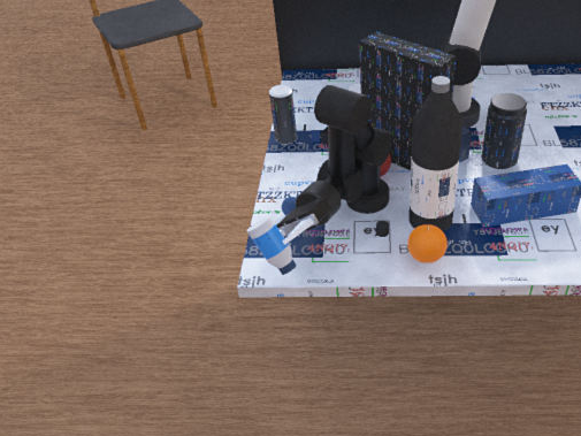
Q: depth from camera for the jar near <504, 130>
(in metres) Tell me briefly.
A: 1.23m or so.
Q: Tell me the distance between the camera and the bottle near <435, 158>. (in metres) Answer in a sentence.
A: It's 1.05m away.
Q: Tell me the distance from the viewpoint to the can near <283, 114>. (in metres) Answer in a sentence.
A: Its depth is about 1.39m.
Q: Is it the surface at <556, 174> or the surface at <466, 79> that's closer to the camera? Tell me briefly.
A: Closer: the surface at <556, 174>
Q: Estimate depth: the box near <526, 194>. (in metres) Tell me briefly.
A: Depth: 1.12m.
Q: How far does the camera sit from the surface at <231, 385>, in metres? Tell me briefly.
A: Around 1.92m.
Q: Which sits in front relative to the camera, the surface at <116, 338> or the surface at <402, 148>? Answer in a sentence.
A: The surface at <402, 148> is closer to the camera.
